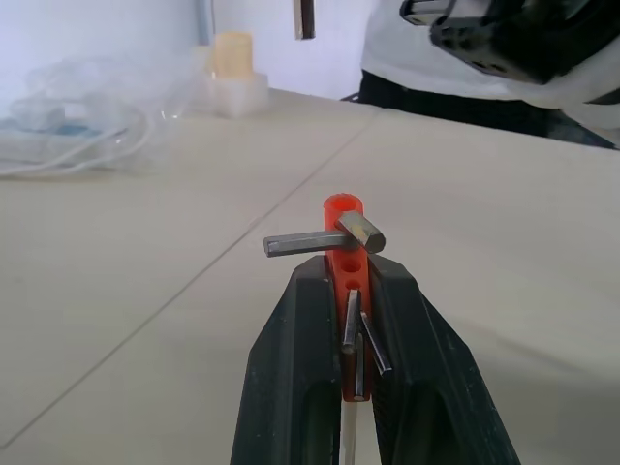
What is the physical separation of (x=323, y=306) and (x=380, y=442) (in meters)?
0.026

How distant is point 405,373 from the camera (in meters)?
0.061

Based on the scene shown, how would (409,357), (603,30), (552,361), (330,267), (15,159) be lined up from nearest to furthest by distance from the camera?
(409,357) < (330,267) < (603,30) < (552,361) < (15,159)

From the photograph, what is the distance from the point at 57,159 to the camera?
41.9 cm

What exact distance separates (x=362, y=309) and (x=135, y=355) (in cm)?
21.9

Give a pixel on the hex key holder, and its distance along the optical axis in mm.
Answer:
(345,254), 85 mm

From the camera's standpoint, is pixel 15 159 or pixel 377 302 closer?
pixel 377 302

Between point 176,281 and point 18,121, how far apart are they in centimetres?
32.3

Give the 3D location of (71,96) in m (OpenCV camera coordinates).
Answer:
(-0.301, -0.174, 0.477)

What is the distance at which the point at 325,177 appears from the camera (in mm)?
458

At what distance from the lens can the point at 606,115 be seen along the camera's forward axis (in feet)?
0.447

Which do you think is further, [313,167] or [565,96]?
[313,167]

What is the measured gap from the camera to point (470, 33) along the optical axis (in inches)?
4.55

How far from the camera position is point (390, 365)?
6.4 cm

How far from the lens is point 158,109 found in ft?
1.666

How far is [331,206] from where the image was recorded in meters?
0.092

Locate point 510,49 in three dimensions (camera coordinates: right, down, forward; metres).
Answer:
(0.060, -0.056, 0.115)

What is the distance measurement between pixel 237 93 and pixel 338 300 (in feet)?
1.900
